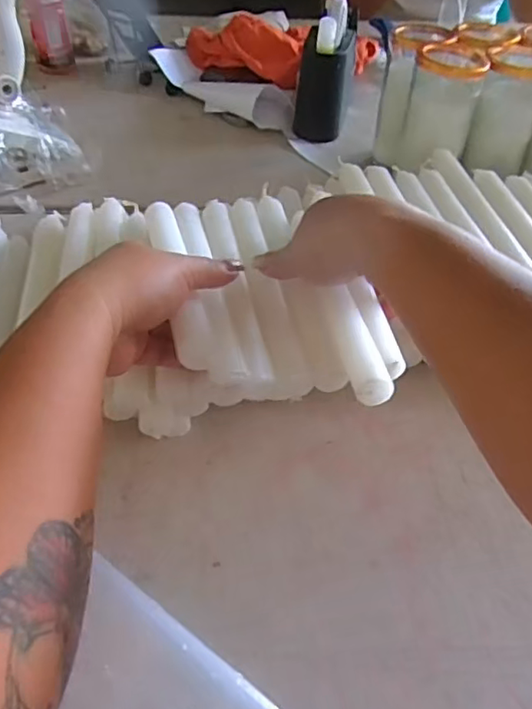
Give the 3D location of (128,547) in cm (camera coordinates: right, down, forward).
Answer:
(-8.5, 12.0, 35.4)

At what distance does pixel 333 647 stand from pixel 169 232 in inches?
11.94

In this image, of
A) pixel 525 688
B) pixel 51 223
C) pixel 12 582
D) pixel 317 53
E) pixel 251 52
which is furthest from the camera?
pixel 251 52

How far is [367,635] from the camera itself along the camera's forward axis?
0.322 meters

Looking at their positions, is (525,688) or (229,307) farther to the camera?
(229,307)

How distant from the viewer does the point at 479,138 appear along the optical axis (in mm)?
623

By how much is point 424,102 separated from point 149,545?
0.497 m

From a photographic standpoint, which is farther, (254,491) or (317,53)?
(317,53)

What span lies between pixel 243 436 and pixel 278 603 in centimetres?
11.9

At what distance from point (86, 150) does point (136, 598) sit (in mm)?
557

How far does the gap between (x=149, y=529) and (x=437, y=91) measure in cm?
49.4

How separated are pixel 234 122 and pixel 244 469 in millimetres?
536

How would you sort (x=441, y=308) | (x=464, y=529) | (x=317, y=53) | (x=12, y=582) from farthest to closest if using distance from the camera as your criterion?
(x=317, y=53) > (x=464, y=529) > (x=441, y=308) > (x=12, y=582)

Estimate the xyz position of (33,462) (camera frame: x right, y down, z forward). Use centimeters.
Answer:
(-9.4, 4.4, 23.4)

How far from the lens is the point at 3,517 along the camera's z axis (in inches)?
8.34

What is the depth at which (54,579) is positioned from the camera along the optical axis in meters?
0.210

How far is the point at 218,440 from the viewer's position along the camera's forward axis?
0.410 m

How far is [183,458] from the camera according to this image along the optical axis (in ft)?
1.315

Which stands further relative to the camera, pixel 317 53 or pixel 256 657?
pixel 317 53

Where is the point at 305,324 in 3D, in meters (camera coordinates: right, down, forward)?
(0.027, -0.020, 0.387)

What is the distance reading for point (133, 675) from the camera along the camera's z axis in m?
0.291

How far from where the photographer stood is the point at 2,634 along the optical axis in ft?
0.615

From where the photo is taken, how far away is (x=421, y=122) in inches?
23.44
